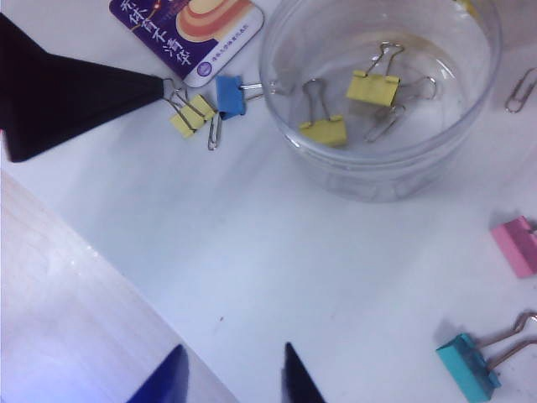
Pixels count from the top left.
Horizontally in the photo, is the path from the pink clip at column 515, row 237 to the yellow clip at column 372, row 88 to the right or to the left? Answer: Left
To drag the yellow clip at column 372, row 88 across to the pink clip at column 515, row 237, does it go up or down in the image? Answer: Down
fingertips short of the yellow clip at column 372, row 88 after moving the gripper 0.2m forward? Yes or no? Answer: No
